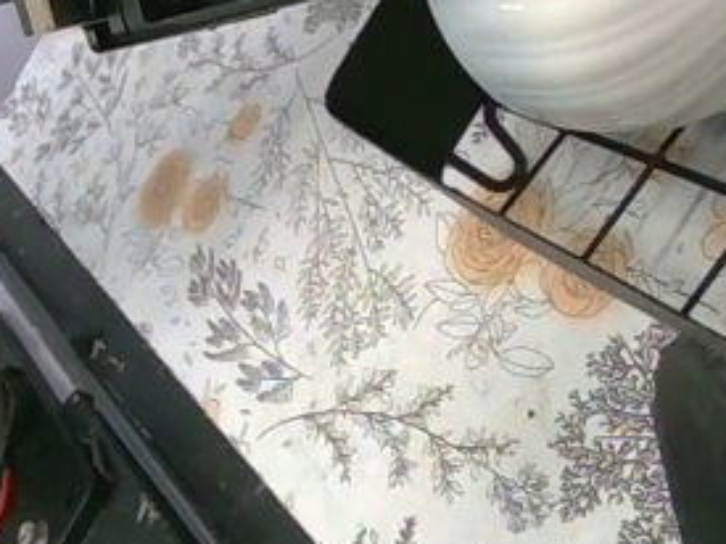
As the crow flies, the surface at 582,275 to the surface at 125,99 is 34.2 cm.
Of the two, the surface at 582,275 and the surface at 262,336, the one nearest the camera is the surface at 582,275.
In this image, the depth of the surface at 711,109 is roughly 24.8 cm.
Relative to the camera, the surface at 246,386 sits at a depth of 42.1 cm.
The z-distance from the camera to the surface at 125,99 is 59.7 cm.
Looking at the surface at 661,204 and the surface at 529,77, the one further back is the surface at 661,204.
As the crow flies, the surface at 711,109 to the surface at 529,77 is 4.2 cm.
